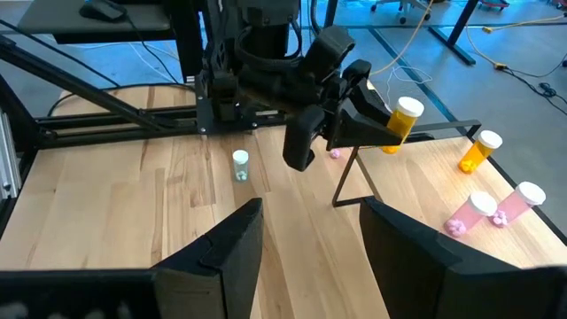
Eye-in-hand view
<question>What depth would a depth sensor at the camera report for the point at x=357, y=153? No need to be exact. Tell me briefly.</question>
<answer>41cm.</answer>
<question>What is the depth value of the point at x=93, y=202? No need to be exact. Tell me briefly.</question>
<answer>Close to 47cm.</answer>
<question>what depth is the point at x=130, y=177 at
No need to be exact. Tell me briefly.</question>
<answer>About 51cm from the camera.</answer>
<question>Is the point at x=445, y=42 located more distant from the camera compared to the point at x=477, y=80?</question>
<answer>yes</answer>
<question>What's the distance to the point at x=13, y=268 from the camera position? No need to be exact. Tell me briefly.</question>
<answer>40cm or so.</answer>
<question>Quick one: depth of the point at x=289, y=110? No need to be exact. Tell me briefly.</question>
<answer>Roughly 34cm from the viewpoint.</answer>
